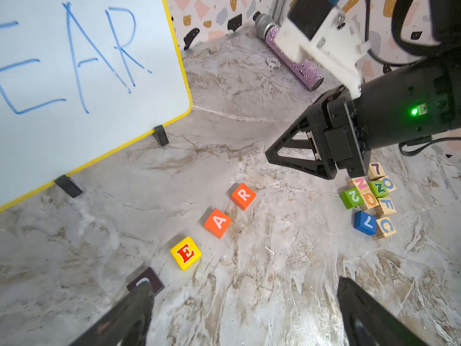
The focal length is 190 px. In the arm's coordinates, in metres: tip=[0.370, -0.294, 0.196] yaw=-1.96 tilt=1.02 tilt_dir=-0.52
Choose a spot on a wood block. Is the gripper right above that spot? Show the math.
Wood block: at (244, 195)
Where the gripper would land: (216, 297)
Offset right in the picture ≈ 0.030 m
Offset up in the picture ≈ 0.129 m
Picture right, in the arm's axes = (cos(yaw), sin(yaw)) = (cos(-1.96), sin(-1.96)) = (-0.379, -0.925)
Picture up, in the arm's axes = (-sin(yaw), cos(yaw)) = (0.925, -0.379)
Move = offset right × picture right + offset up × picture up = 0.030 × (-0.379, -0.925) + 0.129 × (0.925, -0.379) = (0.108, -0.077) m
Goal = tip + move = (0.370, -0.294) + (0.108, -0.077) = (0.478, -0.371) m
Distance to move = √(0.108² + (-0.077)²) = 0.133 m
Lined up (within 0.02 m)? 0.133 ≥ 0.02, so no
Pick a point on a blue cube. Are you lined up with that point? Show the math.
Blue cube: at (365, 222)
Where the gripper would land: (216, 297)
Offset right in the picture ≈ 0.243 m
Offset up in the picture ≈ 0.105 m
Picture right, in the arm's axes = (cos(yaw), sin(yaw)) = (cos(-1.96), sin(-1.96)) = (-0.379, -0.925)
Picture up, in the arm's axes = (-sin(yaw), cos(yaw)) = (0.925, -0.379)
Move = offset right × picture right + offset up × picture up = 0.243 × (-0.379, -0.925) + 0.105 × (0.925, -0.379) = (0.005, -0.265) m
Goal = tip + move = (0.370, -0.294) + (0.005, -0.265) = (0.375, -0.559) m
Distance to move = √(0.005² + (-0.265)²) = 0.265 m
Lined up (within 0.02 m)? 0.265 ≥ 0.02, so no
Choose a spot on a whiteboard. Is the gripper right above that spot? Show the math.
Whiteboard: at (80, 80)
Where the gripper would land: (216, 297)
Offset right in the picture ≈ -0.184 m
Offset up in the picture ≈ 0.202 m
Picture right, in the arm's axes = (cos(yaw), sin(yaw)) = (cos(-1.96), sin(-1.96)) = (-0.379, -0.925)
Picture up, in the arm's axes = (-sin(yaw), cos(yaw)) = (0.925, -0.379)
Move = offset right × picture right + offset up × picture up = -0.184 × (-0.379, -0.925) + 0.202 × (0.925, -0.379) = (0.257, 0.094) m
Goal = tip + move = (0.370, -0.294) + (0.257, 0.094) = (0.627, -0.200) m
Distance to move = √(0.257² + 0.094²) = 0.274 m
Lined up (within 0.02 m)? 0.274 ≥ 0.02, so no
